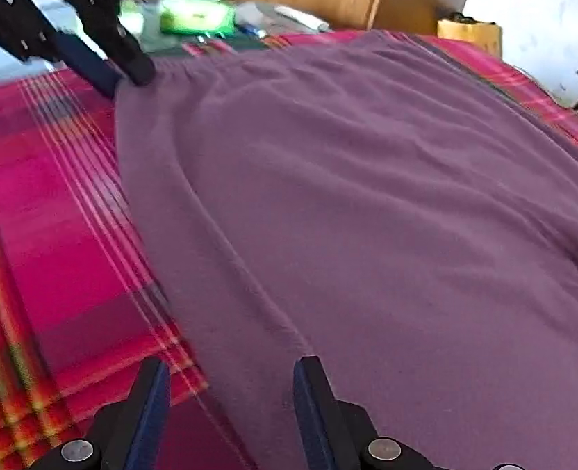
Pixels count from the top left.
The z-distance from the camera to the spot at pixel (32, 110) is 8.8 inches.
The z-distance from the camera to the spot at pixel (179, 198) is 7.1 inches.
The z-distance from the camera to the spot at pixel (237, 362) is 5.4 inches.
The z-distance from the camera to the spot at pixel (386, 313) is 6.4 inches.
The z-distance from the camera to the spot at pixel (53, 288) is 5.6 inches.
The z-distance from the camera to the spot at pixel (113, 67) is 9.4 inches.
